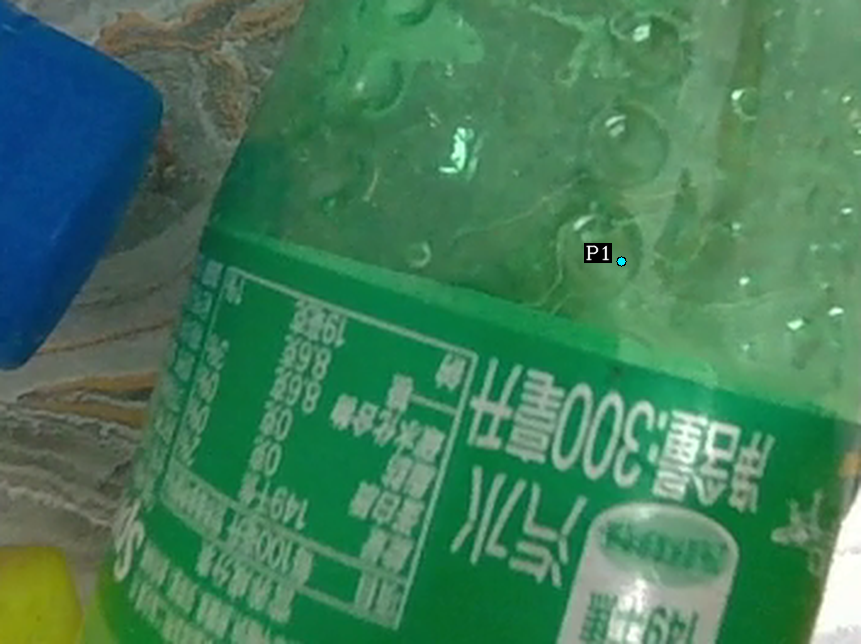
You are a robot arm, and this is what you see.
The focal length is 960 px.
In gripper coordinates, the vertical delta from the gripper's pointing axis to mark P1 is 4 centimetres up.
